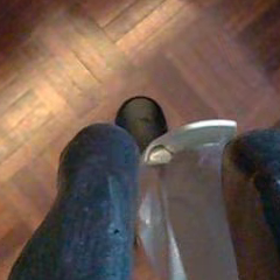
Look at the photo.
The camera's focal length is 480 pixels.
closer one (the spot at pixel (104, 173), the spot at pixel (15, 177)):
The spot at pixel (104, 173).
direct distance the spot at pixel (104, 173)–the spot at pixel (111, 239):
0.015 metres.
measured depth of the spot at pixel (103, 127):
0.095 metres.
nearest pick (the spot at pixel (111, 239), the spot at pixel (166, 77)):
The spot at pixel (111, 239).
